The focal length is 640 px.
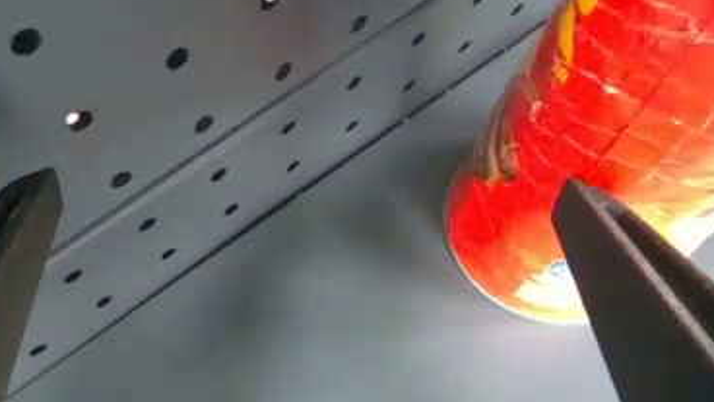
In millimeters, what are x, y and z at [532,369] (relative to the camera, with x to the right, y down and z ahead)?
(51, 50, 199)

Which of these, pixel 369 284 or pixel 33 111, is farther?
pixel 369 284

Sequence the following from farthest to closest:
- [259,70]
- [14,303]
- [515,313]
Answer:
1. [515,313]
2. [259,70]
3. [14,303]

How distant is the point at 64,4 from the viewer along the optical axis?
0.11 m

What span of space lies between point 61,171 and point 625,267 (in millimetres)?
110

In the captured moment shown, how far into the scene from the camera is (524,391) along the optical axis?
196 millimetres

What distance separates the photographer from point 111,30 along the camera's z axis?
0.12 metres

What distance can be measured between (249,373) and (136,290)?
1.68 inches

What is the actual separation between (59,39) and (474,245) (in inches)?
5.22

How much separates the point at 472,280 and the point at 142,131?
0.377ft

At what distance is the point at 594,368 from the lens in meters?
0.20

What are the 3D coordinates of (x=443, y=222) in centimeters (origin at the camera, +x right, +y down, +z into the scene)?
(2.7, 0.7, 21.8)

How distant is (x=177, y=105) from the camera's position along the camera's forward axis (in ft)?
0.48

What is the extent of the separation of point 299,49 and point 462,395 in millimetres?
109

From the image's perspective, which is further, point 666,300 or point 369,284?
point 369,284

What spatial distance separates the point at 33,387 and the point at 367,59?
0.14 meters

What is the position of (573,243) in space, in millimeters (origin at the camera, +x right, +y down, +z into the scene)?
(40, 8, 127)

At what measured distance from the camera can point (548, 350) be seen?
0.20 metres

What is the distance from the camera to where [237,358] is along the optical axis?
0.632 ft

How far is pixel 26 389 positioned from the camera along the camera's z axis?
184 millimetres

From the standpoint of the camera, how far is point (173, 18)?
0.13m

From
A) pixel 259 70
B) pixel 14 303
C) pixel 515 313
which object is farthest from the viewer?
pixel 515 313
